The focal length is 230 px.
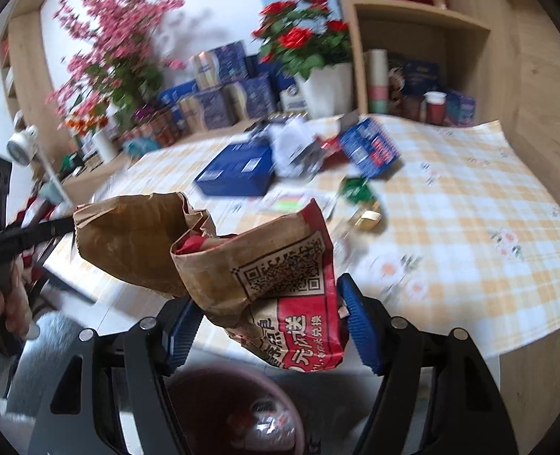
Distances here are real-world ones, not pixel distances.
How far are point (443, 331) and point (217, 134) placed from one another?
0.855 metres

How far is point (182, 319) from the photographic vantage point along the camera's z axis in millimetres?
77

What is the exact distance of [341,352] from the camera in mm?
92

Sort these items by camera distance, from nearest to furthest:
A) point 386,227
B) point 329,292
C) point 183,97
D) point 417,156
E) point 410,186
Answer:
point 329,292 → point 386,227 → point 410,186 → point 417,156 → point 183,97

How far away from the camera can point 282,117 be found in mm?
346

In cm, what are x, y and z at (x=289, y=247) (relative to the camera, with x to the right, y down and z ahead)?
(0.4, 0.8, 9.3)

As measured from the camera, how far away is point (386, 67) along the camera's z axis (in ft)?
1.499

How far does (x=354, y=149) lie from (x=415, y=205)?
0.411 ft

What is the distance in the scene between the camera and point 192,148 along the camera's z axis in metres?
0.617

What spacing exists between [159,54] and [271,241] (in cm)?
125.5

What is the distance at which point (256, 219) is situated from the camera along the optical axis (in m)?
0.322

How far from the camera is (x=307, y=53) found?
43.5cm

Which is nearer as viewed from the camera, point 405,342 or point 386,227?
point 405,342

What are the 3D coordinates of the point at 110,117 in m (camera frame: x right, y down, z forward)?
(-0.985, -0.639, 0.950)

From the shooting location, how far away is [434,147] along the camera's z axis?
395mm

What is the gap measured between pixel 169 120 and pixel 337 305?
3.206ft

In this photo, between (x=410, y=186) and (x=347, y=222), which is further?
(x=410, y=186)
